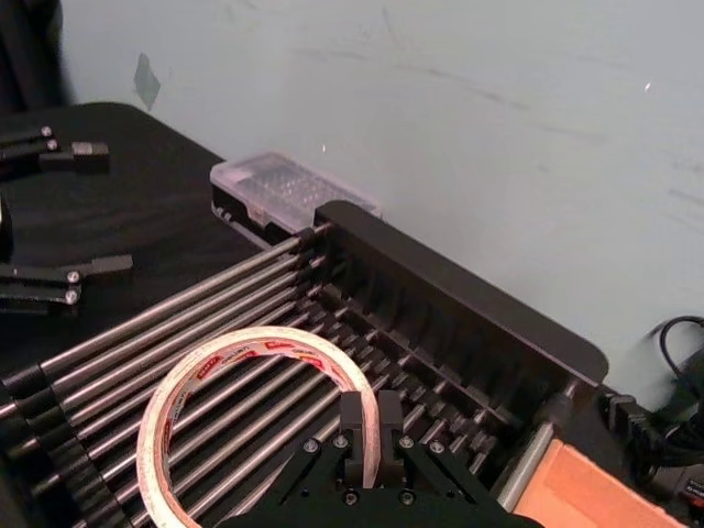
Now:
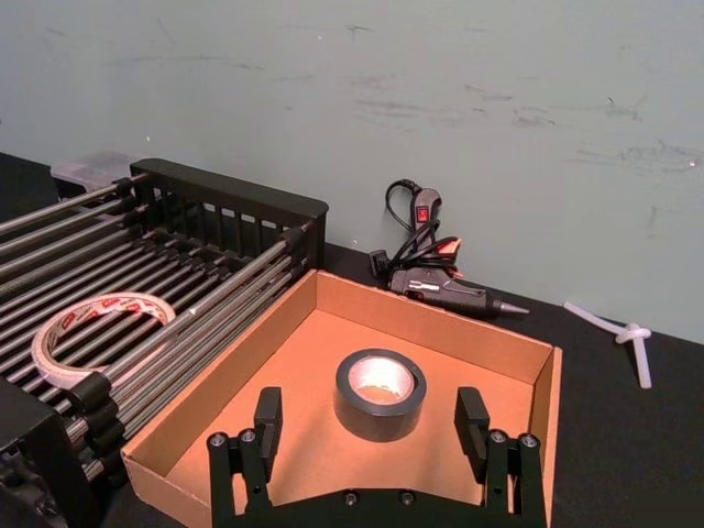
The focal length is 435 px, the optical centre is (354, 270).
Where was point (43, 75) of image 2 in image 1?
[218, 48]
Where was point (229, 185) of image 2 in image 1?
[451, 278]
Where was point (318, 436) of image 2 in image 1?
out of view
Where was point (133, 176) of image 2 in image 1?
[316, 226]
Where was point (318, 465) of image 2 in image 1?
out of view
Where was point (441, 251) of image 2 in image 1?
out of view
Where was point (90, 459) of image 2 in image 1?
out of view
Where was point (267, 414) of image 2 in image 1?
out of view
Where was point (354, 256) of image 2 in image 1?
hidden
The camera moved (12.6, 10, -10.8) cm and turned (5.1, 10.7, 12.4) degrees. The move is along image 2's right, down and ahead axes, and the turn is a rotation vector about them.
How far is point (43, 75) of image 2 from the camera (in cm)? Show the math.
Match in image 1: (218, 48)
Lens distortion: small
Without the rotation = (218, 48) rotated by (-5.1, -10.7, -12.4) degrees = (86, 122)
Parallax in y = 122 - 75 = 47 px
Pixels from centre = 122 - 270 = -148 px
Depth = (focal length * move down - pixels from centre * move ahead) / parallax = (435 * 10 - (-148) * (-10.8)) / 47 = (4350 - 1598.4) / 47 = 2751.6 / 47 = 58.5 cm
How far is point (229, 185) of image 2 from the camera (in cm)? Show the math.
Match in image 1: (451, 278)
Lens distortion: small
Without the rotation = (451, 278) rotated by (-5.1, -10.7, -12.4) degrees = (373, 304)
Parallax in x = 373 - 229 = 144 px
Pixels from centre = 373 - 354 = 19 px
Depth = (focal length * move right - pixels from centre * move ahead) / parallax = (435 * 12.6 - 19 * (-10.8)) / 144 = (5481 - (-205.2)) / 144 = 5686.2 / 144 = 39.5 cm
